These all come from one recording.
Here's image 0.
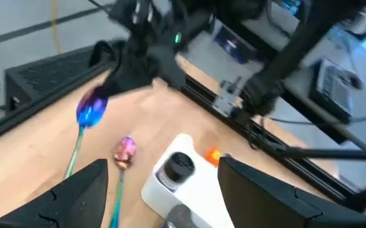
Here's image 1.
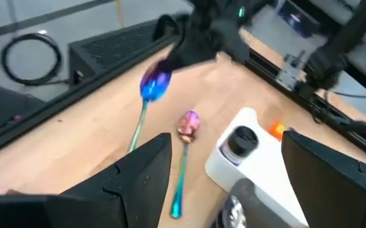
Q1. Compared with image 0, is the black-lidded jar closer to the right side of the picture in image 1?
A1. yes

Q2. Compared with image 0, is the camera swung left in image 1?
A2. yes

